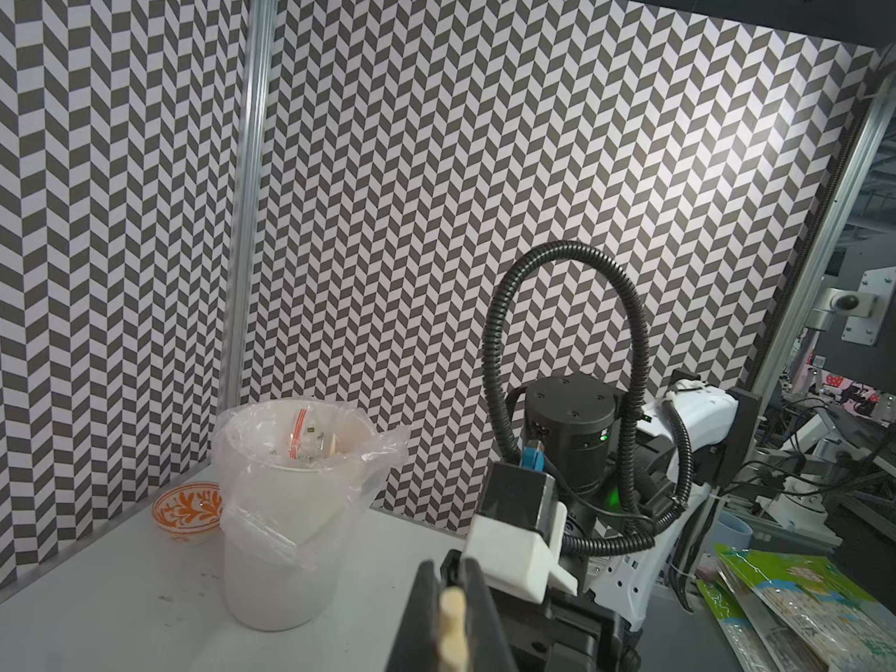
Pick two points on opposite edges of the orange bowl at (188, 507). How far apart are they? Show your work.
True size: about 8.9 cm
Opposite edges: (186, 484), (186, 543)
Size in pixels = 543 - 484 = 59 px
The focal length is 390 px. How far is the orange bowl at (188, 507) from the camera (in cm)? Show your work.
Depth = focal length * true size / size in pixels = 390 * 8.9 / 59 = 58.8 cm
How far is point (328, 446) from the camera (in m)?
0.58
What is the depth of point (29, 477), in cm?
48.2
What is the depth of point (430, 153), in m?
0.68
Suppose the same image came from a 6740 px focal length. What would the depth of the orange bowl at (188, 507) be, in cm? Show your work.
Depth = focal length * true size / size in pixels = 6740 * 8.9 / 59 = 1016.7 cm
